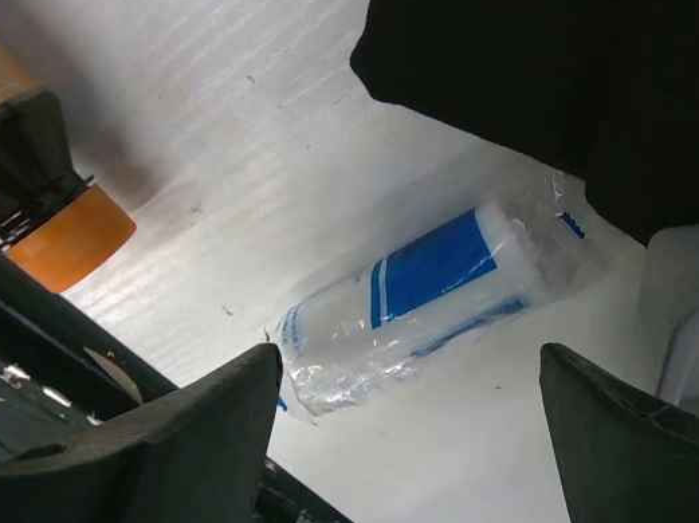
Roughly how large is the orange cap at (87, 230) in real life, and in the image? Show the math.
Real size ≈ 2.7 cm
Opposite edges: (31, 274), (119, 207)
Size in pixels = √((119 - 31)² + (274 - 207)²) = 111 px
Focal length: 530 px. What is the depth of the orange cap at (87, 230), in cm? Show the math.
Depth = focal length × real size / size in pixels = 530 × 2.7 / 111 = 12.9 cm
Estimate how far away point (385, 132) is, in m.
0.15
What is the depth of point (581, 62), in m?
0.12
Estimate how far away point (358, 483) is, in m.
0.24
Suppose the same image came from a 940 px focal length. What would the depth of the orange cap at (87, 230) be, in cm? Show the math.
Depth = focal length × real size / size in pixels = 940 × 2.7 / 111 = 22.9 cm
